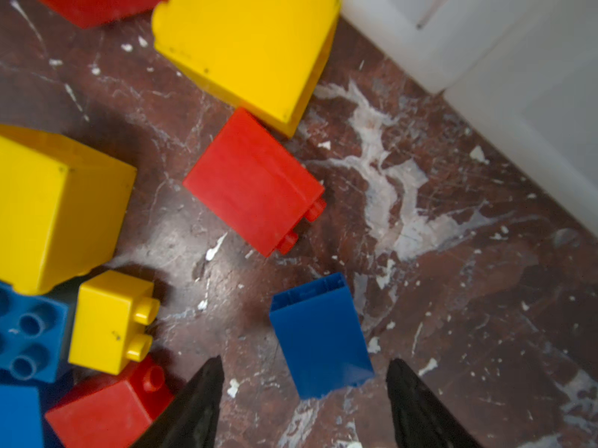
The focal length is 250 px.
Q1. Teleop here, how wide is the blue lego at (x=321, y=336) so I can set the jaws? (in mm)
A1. About 31 millimetres.

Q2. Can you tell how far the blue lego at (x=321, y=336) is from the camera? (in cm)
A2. About 9.7 centimetres.

